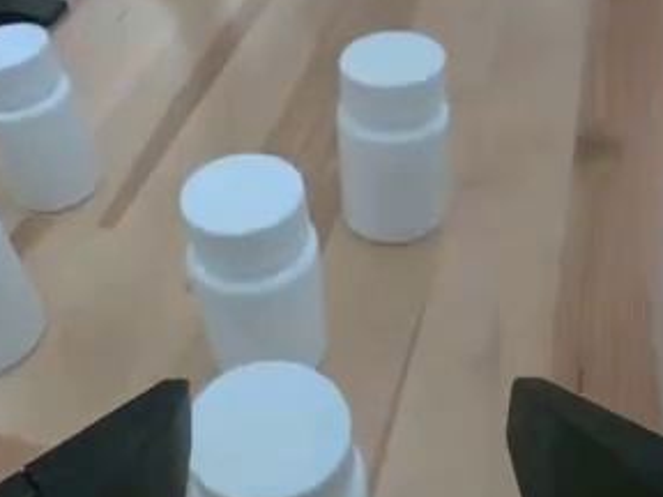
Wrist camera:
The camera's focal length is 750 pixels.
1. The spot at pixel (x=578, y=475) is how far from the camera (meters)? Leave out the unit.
0.086
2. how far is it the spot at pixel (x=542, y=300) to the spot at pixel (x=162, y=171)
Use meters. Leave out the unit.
0.173
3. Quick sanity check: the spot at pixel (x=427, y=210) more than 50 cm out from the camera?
No
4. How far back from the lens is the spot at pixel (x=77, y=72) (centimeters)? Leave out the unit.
40.5
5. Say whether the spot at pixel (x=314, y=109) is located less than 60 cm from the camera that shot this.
Yes
